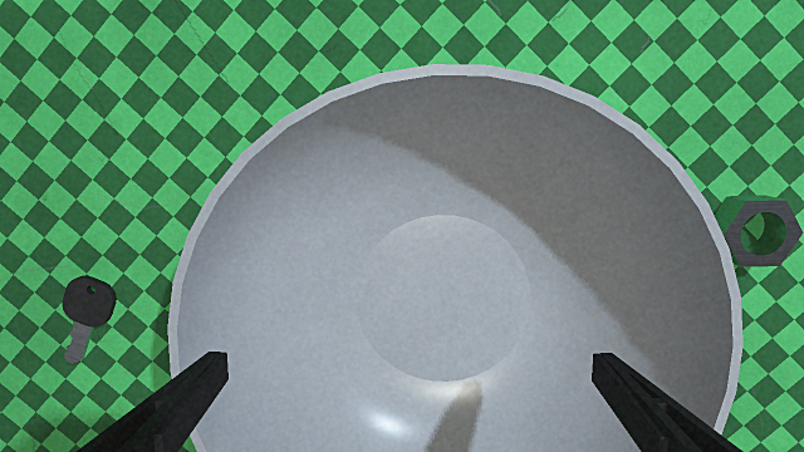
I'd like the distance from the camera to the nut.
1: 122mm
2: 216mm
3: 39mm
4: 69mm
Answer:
2
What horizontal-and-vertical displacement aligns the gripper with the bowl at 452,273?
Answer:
18mm to the right, then 10mm up.
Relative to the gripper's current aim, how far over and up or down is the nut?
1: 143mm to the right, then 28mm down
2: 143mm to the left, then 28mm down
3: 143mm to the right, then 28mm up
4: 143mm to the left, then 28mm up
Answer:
3
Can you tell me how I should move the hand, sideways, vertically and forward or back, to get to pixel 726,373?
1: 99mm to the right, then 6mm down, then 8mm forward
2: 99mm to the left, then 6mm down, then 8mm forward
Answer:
1
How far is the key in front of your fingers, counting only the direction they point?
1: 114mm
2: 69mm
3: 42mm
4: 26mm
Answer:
2
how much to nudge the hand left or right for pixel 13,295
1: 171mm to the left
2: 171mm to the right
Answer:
1
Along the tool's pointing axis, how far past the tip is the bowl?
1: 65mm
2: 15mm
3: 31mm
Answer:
1
